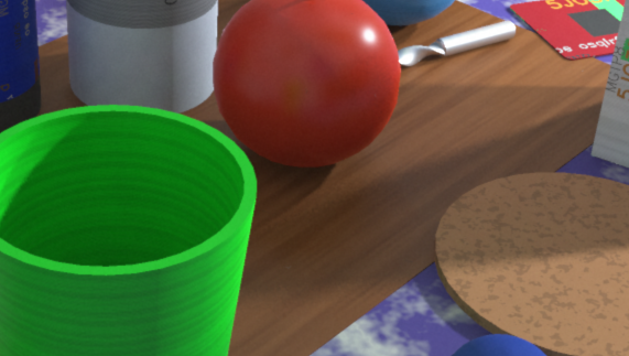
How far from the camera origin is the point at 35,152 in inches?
13.18

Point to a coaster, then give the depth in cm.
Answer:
(586, 270), 45.2 cm

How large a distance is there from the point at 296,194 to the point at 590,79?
159 mm

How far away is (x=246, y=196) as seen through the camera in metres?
0.31

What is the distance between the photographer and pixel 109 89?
515mm

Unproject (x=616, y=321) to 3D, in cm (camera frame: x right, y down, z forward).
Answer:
(9.9, 4.7, 43.1)

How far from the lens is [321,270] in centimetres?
44.9

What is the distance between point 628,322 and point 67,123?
0.20 m

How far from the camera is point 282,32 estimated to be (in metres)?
0.46

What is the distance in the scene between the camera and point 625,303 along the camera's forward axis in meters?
0.44

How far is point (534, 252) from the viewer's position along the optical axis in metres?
0.46

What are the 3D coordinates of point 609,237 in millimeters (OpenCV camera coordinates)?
(105, 21, 468)

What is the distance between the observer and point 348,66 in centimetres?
46.0

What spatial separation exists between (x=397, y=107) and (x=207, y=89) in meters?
0.08
